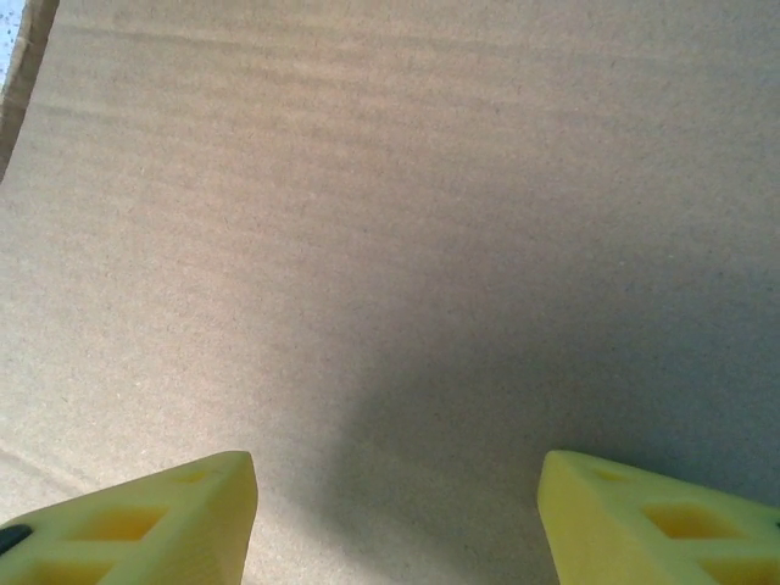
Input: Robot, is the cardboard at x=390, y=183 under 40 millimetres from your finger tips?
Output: no
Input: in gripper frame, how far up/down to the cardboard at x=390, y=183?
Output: up by 47 millimetres
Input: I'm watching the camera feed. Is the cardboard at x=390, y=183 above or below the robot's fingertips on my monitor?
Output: above
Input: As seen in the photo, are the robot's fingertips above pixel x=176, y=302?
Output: no
